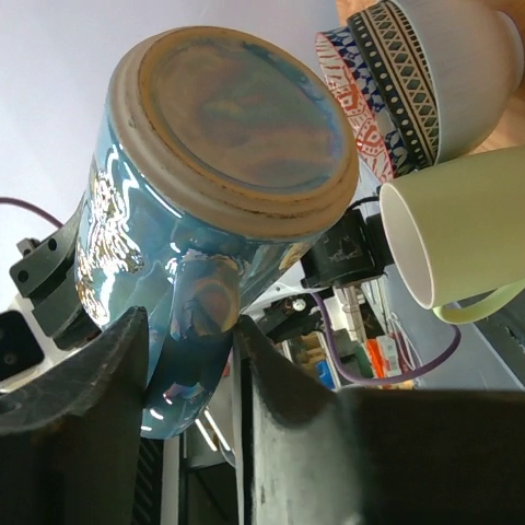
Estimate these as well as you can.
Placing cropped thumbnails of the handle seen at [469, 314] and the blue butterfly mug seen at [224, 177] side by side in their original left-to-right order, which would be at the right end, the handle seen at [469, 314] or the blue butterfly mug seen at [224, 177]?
The handle.

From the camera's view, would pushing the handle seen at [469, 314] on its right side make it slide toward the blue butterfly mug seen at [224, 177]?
Yes.

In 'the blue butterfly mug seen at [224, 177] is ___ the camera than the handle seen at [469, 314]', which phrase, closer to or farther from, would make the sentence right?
Closer to.

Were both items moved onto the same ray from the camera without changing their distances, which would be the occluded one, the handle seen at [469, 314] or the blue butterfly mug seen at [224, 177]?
The handle.

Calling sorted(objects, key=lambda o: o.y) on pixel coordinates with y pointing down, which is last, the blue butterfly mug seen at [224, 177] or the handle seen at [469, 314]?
The handle.

